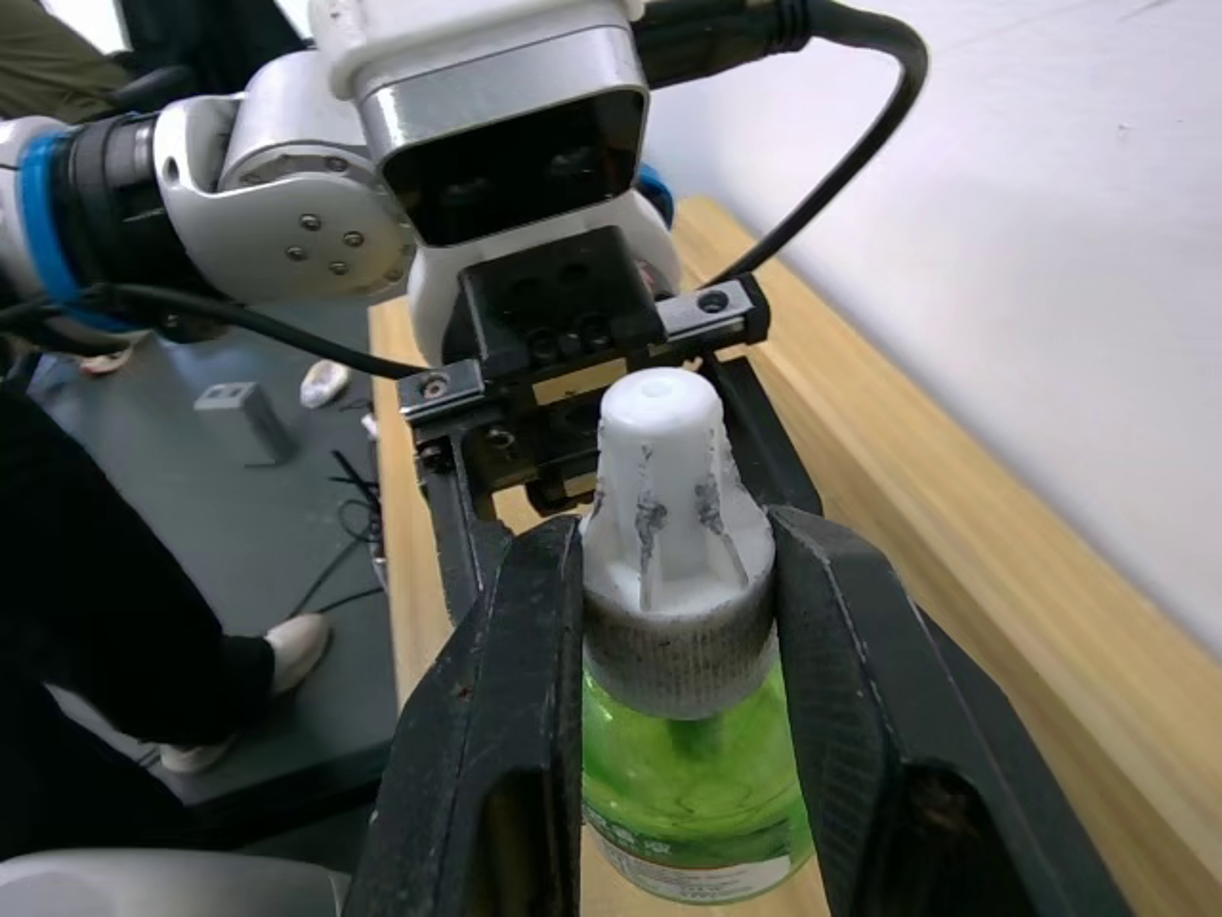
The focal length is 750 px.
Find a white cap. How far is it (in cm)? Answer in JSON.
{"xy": [680, 644], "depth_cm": 8.9}
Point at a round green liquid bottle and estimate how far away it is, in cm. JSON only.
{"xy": [694, 801], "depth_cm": 10.5}
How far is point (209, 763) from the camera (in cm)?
104.3
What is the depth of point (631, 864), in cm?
11.2
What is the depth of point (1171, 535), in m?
0.28
